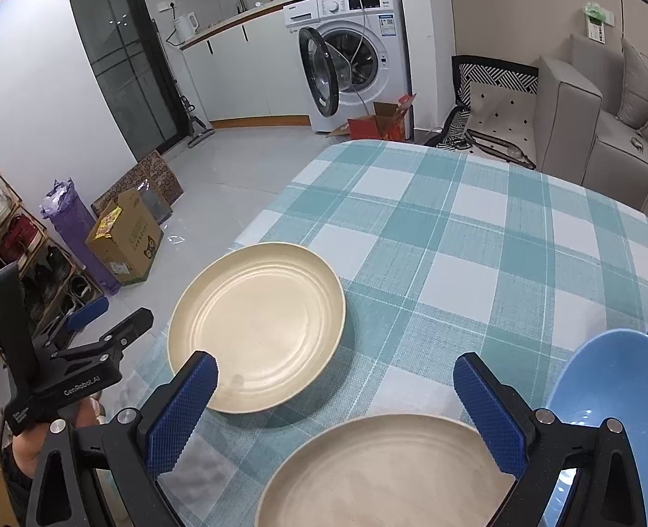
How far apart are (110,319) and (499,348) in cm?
137.9

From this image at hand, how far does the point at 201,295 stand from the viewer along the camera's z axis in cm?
32.6

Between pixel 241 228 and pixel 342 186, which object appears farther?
pixel 241 228

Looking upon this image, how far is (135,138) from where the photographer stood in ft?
5.787

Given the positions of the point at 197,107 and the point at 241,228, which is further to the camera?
the point at 197,107

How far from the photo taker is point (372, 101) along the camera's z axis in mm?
1284

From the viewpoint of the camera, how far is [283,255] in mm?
333

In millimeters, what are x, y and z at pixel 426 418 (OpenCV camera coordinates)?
(72, 108, 173)

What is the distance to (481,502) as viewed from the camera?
0.133 meters

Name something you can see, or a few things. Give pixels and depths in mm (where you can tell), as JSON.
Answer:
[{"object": "table", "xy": [487, 241], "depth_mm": 309}, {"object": "big blue bowl", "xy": [628, 401]}]

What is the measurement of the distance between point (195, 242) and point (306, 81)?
1.010 meters

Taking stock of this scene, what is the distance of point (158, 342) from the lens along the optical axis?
309 millimetres

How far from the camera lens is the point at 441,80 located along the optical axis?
114.0cm

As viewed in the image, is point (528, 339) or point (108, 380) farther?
point (528, 339)

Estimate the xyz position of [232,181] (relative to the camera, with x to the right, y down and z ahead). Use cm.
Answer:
(-50.3, -44.9, 148.8)

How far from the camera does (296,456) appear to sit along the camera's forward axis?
0.178 meters

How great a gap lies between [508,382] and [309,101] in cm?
167.4

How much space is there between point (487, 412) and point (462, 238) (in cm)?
28.1
